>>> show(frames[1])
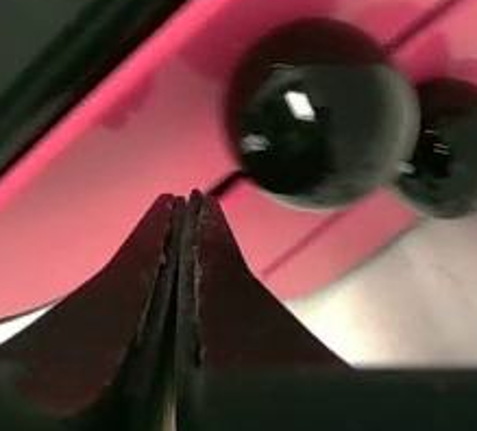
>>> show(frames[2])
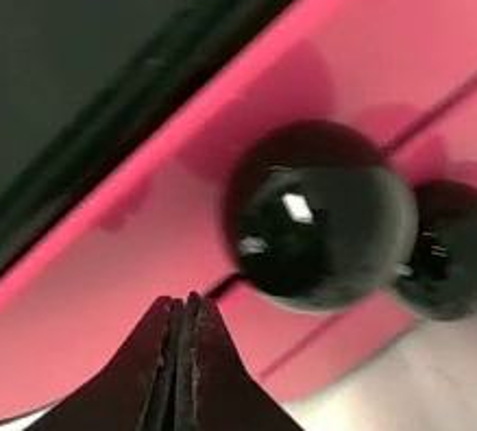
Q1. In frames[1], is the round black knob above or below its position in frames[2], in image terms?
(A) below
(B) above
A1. (B)

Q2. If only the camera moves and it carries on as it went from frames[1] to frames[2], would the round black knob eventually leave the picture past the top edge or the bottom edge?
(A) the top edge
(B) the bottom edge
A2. (B)

